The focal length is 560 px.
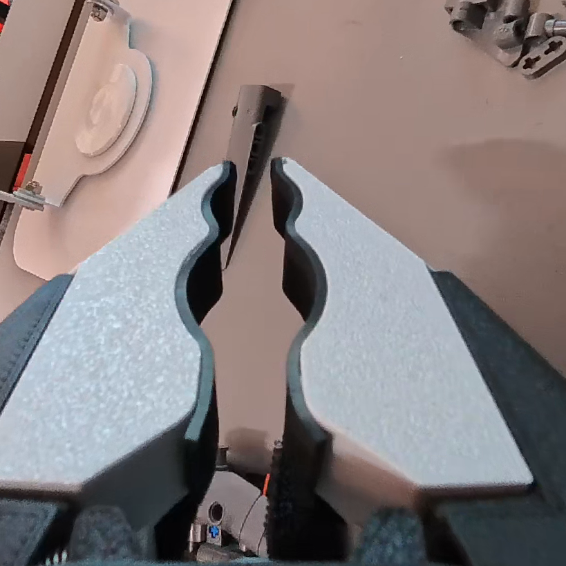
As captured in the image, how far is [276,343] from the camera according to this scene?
226 millimetres

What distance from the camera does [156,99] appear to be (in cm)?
31.3

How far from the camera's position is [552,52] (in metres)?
0.173

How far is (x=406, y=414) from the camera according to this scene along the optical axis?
74mm

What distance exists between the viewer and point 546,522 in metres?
0.065

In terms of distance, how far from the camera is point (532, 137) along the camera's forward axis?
17.7 cm

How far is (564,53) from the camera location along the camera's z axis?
6.77 inches

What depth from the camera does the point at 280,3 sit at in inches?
10.49
